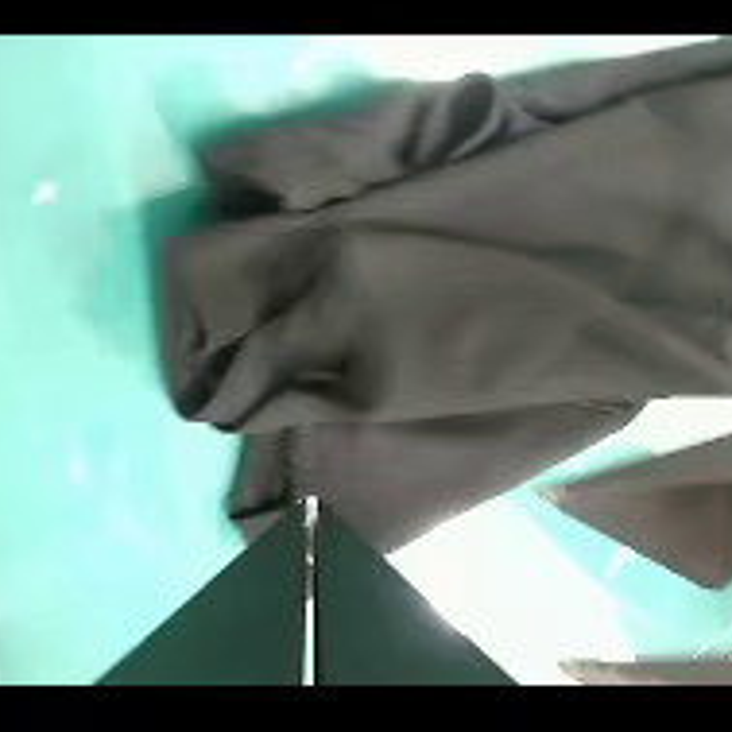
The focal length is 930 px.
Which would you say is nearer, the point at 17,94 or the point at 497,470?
the point at 17,94

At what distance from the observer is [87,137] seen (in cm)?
28.1

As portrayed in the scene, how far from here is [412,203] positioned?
358mm

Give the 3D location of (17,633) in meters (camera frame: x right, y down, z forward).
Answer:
(-0.124, 0.095, 0.324)

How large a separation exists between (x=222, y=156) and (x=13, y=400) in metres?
0.105

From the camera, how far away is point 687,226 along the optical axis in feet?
1.479

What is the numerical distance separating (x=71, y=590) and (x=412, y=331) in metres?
0.162

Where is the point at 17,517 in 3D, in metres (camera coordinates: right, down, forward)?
(-0.118, 0.051, 0.309)

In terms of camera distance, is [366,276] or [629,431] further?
[629,431]

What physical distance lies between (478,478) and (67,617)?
0.188 meters

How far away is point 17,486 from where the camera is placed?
0.305m

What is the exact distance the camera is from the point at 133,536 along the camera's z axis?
0.340m

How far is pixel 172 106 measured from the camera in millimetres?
294

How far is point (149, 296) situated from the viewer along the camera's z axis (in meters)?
0.311

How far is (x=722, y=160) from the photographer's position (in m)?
0.449

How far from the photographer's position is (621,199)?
423 millimetres

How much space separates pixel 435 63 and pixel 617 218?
4.89 inches

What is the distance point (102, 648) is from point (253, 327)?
136 millimetres

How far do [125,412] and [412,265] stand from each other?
12.3 centimetres

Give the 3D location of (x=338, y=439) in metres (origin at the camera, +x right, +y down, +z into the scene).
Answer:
(-0.011, 0.029, 0.372)

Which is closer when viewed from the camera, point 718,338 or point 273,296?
point 273,296
